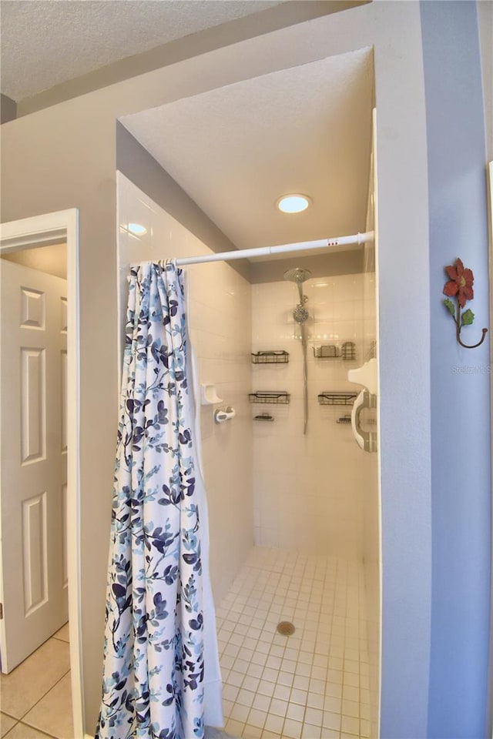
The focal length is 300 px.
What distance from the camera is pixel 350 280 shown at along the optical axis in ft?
7.74

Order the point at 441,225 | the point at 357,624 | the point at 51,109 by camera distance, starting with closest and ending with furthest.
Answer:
the point at 441,225, the point at 51,109, the point at 357,624

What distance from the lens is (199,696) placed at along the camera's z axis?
1.01 m

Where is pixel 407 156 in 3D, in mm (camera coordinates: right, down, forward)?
(445, -587, 833)

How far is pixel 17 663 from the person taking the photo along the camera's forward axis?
1.57m

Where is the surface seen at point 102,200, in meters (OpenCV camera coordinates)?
(-0.56, -0.65, 1.17)

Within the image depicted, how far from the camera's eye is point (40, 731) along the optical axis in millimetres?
1257

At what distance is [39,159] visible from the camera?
127 cm

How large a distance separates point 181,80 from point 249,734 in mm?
2505

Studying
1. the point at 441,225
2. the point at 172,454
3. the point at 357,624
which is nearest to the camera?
the point at 441,225

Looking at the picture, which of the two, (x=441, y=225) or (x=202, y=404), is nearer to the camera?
(x=441, y=225)

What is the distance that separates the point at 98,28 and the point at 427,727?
8.23 ft

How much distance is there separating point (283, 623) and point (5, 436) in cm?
183

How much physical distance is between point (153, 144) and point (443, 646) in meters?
2.01

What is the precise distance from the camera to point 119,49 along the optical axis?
3.97 feet

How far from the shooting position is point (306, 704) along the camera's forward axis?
130cm

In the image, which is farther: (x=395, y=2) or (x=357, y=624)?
(x=357, y=624)

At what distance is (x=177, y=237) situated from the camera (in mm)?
1562

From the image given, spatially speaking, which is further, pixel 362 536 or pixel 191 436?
pixel 362 536

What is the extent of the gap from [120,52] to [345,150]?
100 cm

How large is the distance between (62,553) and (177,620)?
1.22 meters

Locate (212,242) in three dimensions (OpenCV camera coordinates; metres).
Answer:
(-0.22, -0.82, 1.97)

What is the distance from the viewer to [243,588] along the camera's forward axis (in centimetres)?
203
